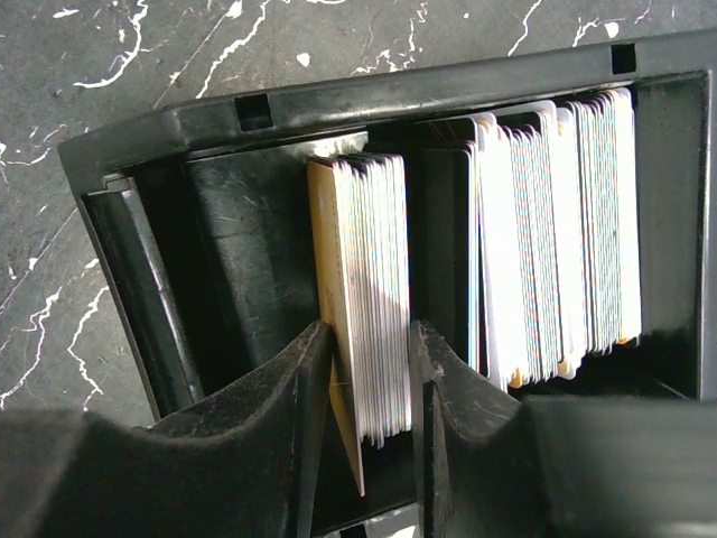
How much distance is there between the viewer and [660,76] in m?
0.132

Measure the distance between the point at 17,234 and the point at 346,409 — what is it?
0.420 feet

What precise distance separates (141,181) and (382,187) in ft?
0.211

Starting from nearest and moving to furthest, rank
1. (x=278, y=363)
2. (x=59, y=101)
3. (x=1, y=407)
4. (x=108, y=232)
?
(x=278, y=363) → (x=108, y=232) → (x=59, y=101) → (x=1, y=407)

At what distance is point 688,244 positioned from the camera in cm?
15.0

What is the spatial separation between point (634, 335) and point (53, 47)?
0.718 feet

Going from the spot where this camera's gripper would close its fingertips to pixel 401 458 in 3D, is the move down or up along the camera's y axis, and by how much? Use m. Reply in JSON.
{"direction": "down", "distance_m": 0.045}

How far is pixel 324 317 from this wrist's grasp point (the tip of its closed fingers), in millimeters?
26

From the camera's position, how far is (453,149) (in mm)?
135

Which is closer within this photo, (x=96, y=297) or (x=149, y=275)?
(x=149, y=275)

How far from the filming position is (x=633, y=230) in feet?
0.519

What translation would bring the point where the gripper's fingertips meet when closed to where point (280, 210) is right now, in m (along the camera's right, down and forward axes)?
(-0.030, -0.040, 0.023)

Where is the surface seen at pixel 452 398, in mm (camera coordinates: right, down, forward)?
(16, 22, 83)

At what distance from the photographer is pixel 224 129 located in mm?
112

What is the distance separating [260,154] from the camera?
0.542 feet

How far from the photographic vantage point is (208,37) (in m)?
0.169

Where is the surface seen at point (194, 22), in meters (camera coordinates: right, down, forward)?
(-0.055, -0.082, 0.167)

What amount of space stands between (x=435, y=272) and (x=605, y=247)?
0.059 m

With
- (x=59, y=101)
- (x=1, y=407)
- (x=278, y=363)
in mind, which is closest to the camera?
(x=278, y=363)

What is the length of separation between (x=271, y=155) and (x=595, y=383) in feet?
0.465

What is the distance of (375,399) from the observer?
0.483 ft

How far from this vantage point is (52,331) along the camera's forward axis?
7.22 inches

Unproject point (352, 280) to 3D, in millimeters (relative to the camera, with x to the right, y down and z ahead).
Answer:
(-1, 3, 138)

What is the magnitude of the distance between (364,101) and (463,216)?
1.68 inches

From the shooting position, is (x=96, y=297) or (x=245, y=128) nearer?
(x=245, y=128)

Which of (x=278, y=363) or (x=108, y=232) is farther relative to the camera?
(x=108, y=232)

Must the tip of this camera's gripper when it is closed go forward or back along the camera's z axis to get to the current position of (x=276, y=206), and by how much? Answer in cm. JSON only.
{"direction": "forward", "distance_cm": 2.3}
